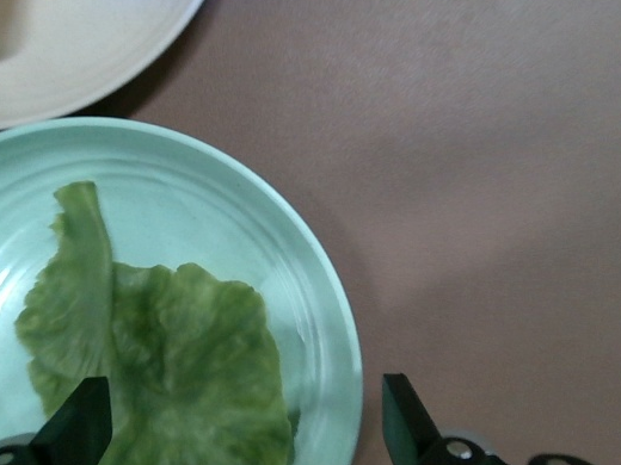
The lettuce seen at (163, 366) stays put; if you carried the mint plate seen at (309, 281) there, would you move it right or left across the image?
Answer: left
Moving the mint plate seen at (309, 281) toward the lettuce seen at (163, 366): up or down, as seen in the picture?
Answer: down
